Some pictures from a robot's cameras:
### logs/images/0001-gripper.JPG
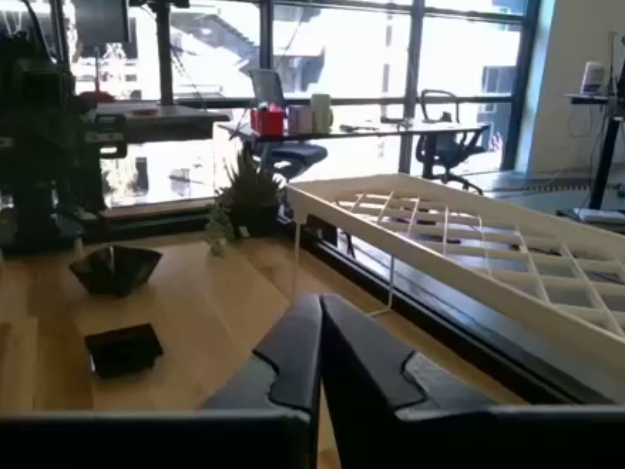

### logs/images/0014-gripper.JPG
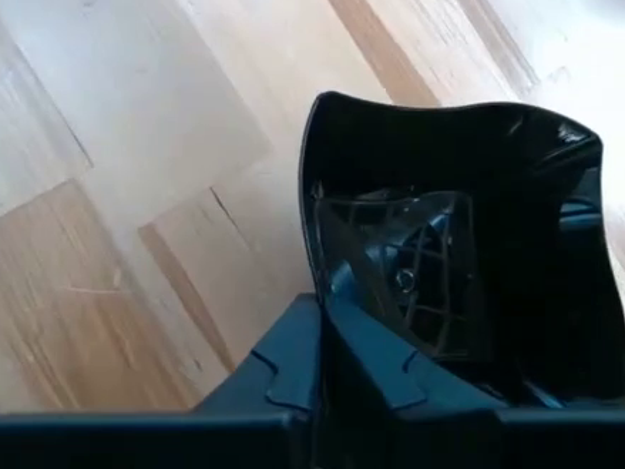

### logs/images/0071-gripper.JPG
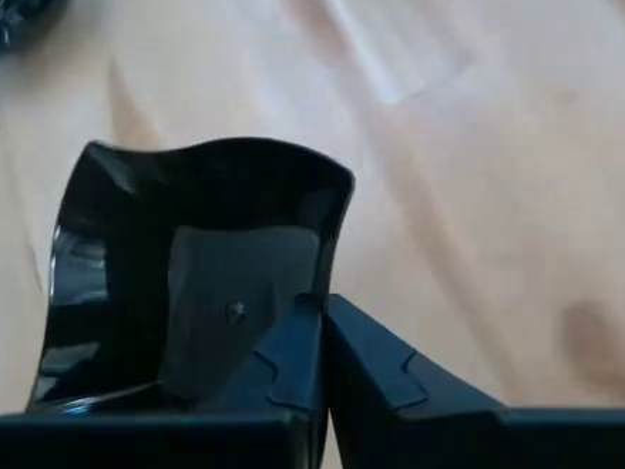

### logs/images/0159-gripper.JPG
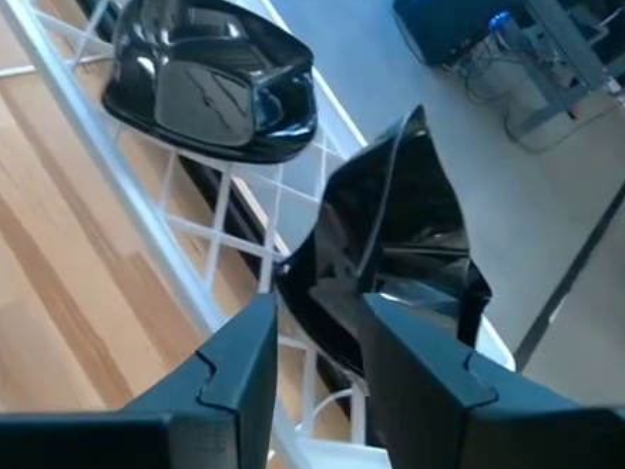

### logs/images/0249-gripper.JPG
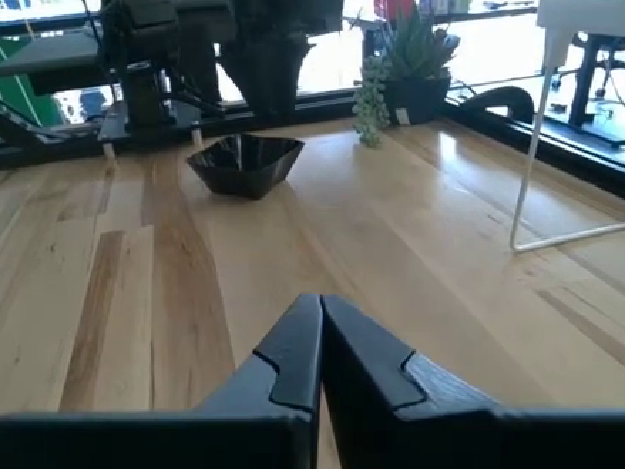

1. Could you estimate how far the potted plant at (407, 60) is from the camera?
0.53 m
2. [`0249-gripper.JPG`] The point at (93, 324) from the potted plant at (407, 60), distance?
0.44 m
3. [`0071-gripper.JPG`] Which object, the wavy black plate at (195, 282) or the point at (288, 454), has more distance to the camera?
The wavy black plate at (195, 282)
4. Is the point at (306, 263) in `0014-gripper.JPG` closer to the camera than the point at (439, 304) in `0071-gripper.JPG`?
Yes
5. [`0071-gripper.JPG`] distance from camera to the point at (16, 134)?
0.23 m
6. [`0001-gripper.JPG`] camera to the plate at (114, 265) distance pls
0.57 m
